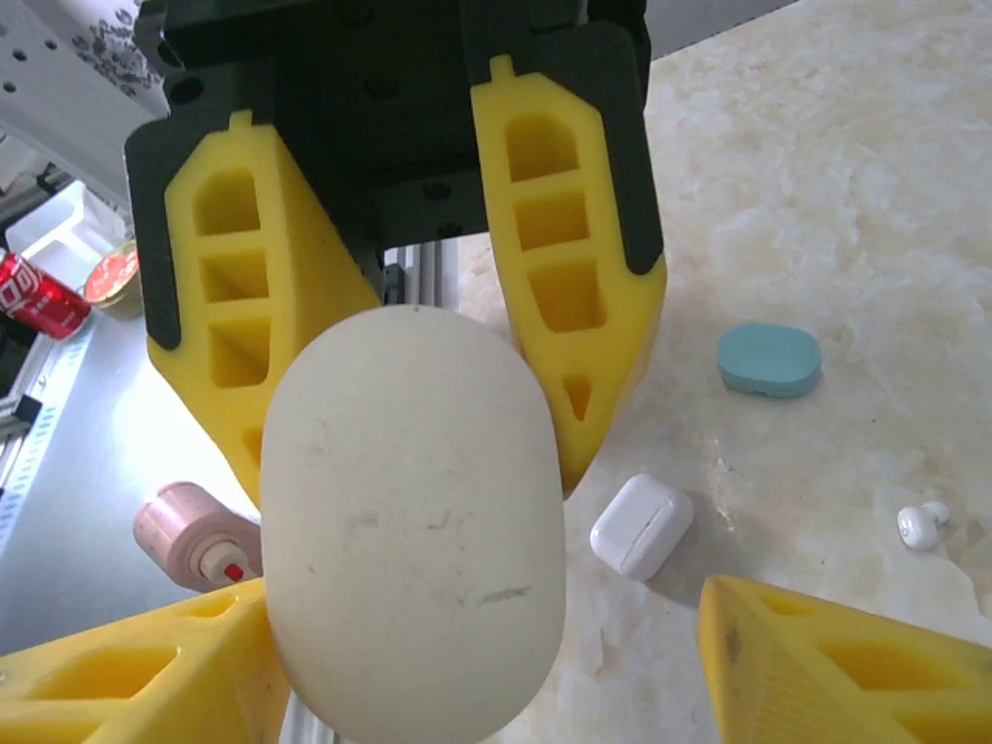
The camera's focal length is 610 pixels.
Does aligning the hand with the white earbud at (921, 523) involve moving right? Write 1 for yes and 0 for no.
1
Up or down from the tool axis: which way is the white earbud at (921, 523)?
down
